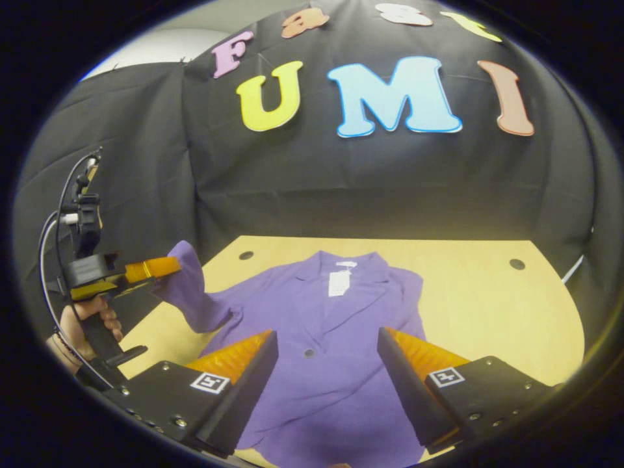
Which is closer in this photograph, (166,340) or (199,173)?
(166,340)

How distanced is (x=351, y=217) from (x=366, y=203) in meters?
0.073

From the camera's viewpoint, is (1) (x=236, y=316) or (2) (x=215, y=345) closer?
(2) (x=215, y=345)

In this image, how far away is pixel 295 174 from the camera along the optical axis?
65.8 cm

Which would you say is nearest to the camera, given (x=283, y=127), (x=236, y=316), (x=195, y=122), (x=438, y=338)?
(x=438, y=338)

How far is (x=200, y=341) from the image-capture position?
325mm

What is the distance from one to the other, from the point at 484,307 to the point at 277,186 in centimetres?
71.5

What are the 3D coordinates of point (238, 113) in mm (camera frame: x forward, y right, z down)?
(650, -293, -531)

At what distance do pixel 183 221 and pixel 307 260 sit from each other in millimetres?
786

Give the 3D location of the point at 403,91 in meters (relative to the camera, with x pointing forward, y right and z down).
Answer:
(0.393, 0.236, -0.435)

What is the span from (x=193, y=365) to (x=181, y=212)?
1054 mm

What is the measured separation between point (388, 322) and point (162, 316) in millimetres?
527

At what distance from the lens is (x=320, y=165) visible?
607 mm

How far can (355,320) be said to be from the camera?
0.342 metres

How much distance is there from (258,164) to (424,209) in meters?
0.581

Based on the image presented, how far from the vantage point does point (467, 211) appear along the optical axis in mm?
471

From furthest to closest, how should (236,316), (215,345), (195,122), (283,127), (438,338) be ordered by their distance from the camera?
(195,122) → (283,127) → (236,316) → (215,345) → (438,338)

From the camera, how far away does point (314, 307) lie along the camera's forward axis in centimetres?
39.4

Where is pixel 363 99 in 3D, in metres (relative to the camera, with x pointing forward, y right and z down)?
(0.456, 0.135, -0.429)

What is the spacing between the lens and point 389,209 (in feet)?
1.873

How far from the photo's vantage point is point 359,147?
53.0 centimetres

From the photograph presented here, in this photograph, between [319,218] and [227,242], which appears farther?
[227,242]

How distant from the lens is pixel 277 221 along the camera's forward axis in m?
0.773
